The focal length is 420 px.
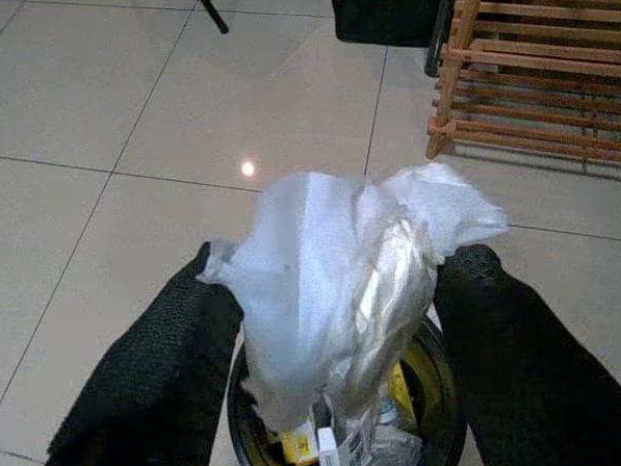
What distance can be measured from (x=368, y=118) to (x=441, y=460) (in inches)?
27.00

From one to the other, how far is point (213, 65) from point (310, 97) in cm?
27.6

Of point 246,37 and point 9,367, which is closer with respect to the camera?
point 9,367

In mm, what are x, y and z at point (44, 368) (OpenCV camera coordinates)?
(-480, 244, 757)

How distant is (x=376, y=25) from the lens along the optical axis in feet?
3.15

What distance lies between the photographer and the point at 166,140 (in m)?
0.95

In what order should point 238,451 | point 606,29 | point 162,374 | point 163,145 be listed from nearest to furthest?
point 162,374 → point 238,451 → point 606,29 → point 163,145

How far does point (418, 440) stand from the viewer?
531 millimetres

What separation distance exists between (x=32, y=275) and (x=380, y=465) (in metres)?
0.75

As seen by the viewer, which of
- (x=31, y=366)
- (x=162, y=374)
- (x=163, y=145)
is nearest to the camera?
(x=162, y=374)

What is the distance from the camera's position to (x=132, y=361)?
64 millimetres

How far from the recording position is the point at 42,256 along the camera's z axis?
2.824 feet

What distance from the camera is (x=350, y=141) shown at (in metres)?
0.90

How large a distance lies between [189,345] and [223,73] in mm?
1061

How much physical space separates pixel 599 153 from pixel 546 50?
0.900 feet

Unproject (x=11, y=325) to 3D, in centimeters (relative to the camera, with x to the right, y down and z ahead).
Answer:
(-57.0, 17.6, 80.1)

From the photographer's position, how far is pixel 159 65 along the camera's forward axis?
3.483 feet

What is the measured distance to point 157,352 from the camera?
65 millimetres

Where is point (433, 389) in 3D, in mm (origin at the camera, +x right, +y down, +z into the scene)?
(158, 201, 540)

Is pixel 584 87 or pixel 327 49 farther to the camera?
pixel 327 49

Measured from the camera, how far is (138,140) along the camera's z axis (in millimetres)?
964

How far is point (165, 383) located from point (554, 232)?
0.84 metres

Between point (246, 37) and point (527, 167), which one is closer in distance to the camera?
point (527, 167)
